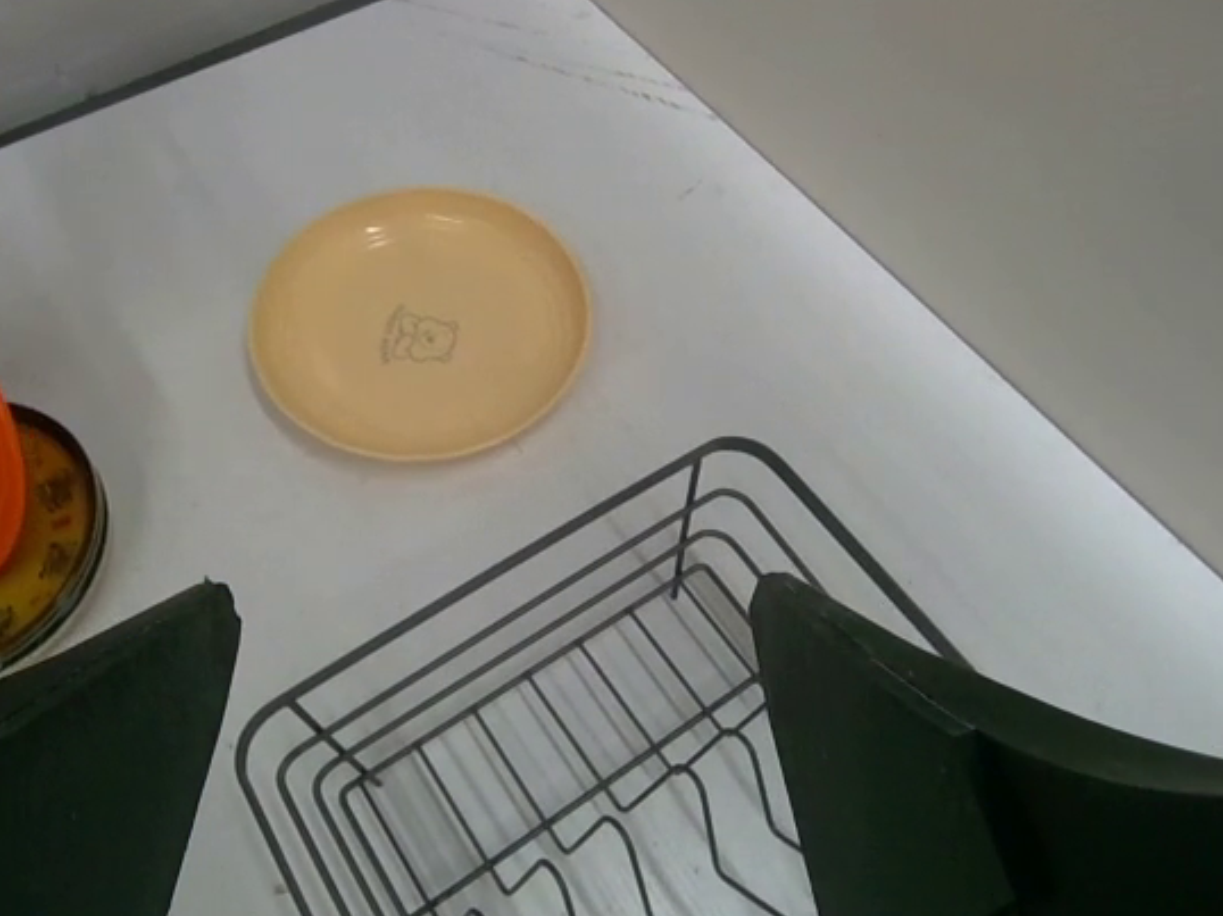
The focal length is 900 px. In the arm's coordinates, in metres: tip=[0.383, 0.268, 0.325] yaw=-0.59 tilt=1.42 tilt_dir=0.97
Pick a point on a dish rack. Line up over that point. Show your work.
Dish rack: pixel (523, 814)
Where the gripper would land: (488, 867)
Gap right in the image ≈ 0.017 m
Gap up in the image ≈ 0.023 m
Image right, in the arm's axes = (cos(yaw), sin(yaw)) = (cos(-0.59), sin(-0.59)) = (0.831, -0.556)
Image up, in the arm's axes = (-sin(yaw), cos(yaw)) = (0.556, 0.831)
Move = gap right × image right + gap up × image up = 0.017 × (0.831, -0.556) + 0.023 × (0.556, 0.831) = (0.027, 0.010) m
Goal = tip + move = (0.383, 0.268) + (0.027, 0.010) = (0.410, 0.278) m
Distance to move = √(0.027² + 0.010²) = 0.029 m
Lined up before the move (within 0.02 m)? 0.029 ≥ 0.02, so no
